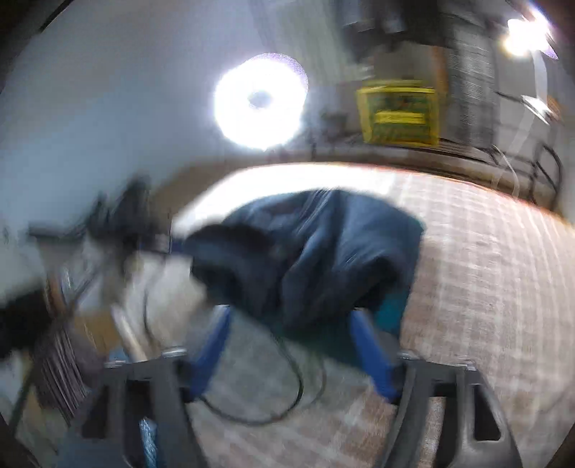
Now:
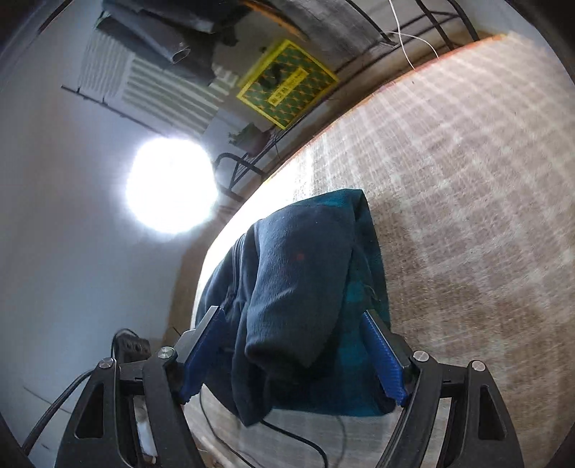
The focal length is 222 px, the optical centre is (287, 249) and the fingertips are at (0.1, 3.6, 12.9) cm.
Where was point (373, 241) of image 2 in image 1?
[414, 262]
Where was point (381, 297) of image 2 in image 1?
[403, 297]
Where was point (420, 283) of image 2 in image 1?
[430, 306]
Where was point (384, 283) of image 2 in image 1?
[408, 291]
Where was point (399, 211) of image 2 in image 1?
[438, 259]
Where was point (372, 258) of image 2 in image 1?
[409, 271]
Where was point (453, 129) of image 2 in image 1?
[496, 245]
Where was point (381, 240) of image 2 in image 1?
[418, 266]
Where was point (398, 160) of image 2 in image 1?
[453, 232]
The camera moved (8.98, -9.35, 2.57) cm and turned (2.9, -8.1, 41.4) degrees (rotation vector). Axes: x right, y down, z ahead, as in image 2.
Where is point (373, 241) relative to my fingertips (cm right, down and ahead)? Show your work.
Same point in image 1: (414, 262)
Lens distortion: too large to triangulate
Depth ~ 21.5 cm
Right of the camera ~ 8.9 cm
Down from the camera ~ -0.9 cm
From the fingertips = (right, down, depth) - fingertips = (8.9, -0.9, 21.5) - (0.1, 3.6, 12.9) = (8.8, -4.5, 8.6) cm
Between the fingers? no
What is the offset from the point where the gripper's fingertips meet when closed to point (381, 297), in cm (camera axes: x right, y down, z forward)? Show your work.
Same point in image 1: (403, 297)
Lens distortion: too large to triangulate
Depth ~ 18.5 cm
Right of the camera ~ 8.5 cm
Down from the camera ~ 4.3 cm
From the fingertips = (right, down, depth) - fingertips = (8.5, 4.3, 18.5) - (0.1, 3.6, 12.9) = (8.4, 0.7, 5.6) cm
Between the fingers? no
